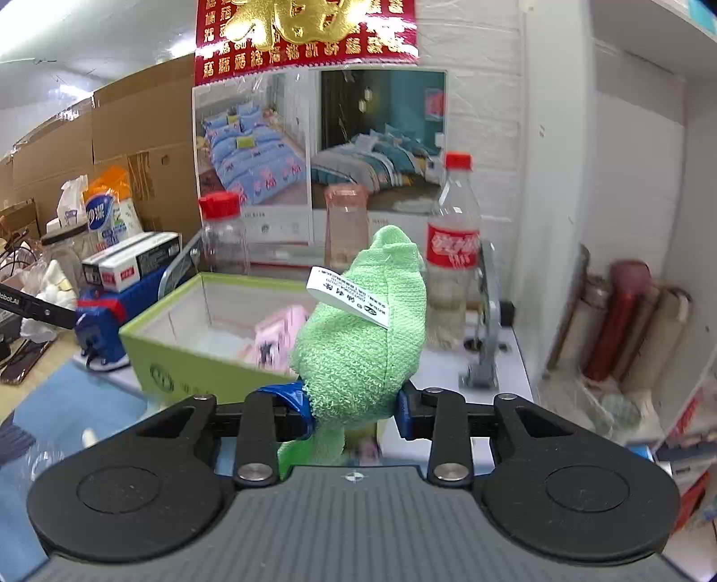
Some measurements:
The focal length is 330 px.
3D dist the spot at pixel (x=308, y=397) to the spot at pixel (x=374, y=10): 50 centimeters
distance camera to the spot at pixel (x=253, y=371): 24 centimeters
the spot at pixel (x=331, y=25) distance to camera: 36 centimeters
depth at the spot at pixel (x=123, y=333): 28 centimeters
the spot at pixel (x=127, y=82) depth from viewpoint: 44 centimeters
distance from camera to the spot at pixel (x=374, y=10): 35 centimeters
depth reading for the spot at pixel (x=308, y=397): 11 centimeters
